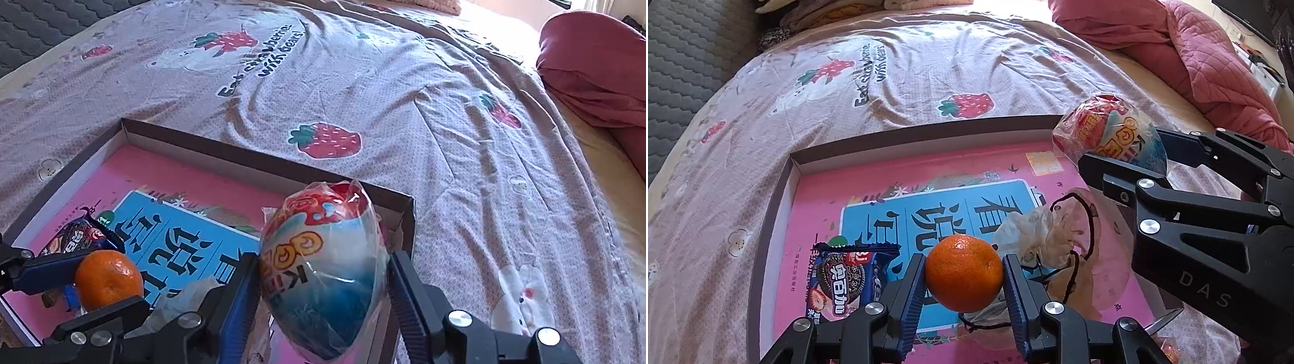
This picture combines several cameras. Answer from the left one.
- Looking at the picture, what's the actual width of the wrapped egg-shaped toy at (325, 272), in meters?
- 0.042 m
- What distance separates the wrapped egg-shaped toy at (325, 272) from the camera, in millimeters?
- 92 mm
